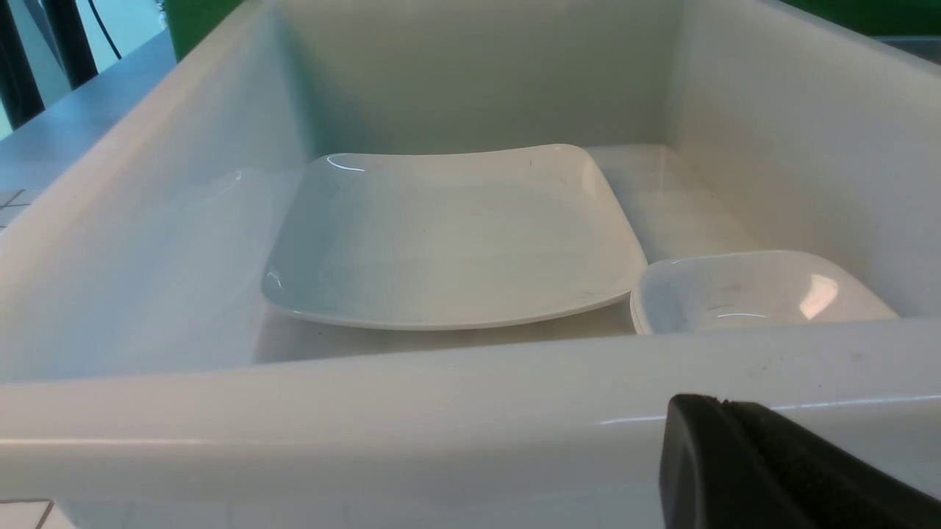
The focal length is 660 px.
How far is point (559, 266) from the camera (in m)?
0.43
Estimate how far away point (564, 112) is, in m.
0.60
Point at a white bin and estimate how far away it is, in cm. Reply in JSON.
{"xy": [753, 118], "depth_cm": 44.6}
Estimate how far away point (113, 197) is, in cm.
26.4
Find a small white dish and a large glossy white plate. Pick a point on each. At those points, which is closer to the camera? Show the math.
Small white dish: pixel (753, 289), depth ≈ 36.3 cm
Large glossy white plate: pixel (449, 241), depth ≈ 46.6 cm
Comparison: 36.3 < 46.6
Closer: small white dish
